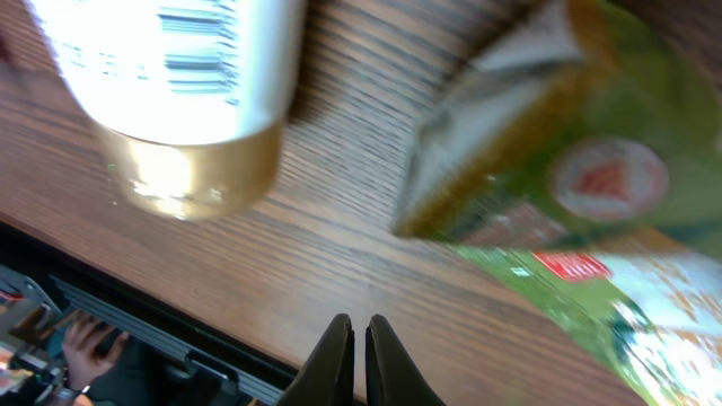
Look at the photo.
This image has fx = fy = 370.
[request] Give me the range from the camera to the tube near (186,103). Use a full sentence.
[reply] Relative to the camera, the tube near (186,103) sits at a depth of 0.079 m.
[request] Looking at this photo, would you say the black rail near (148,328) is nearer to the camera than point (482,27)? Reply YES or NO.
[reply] NO
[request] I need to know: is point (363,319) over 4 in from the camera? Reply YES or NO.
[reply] YES
